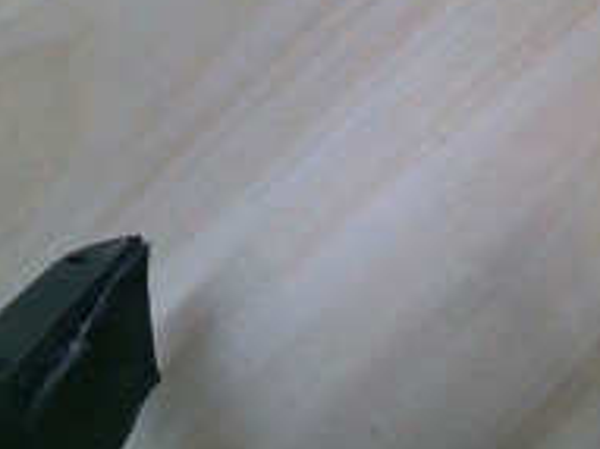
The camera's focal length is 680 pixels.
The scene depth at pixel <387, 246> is 5 inches.
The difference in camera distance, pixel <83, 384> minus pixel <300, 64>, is -2 inches.
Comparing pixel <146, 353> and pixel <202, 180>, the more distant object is pixel <202, 180>.
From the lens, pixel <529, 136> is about 5 inches away.
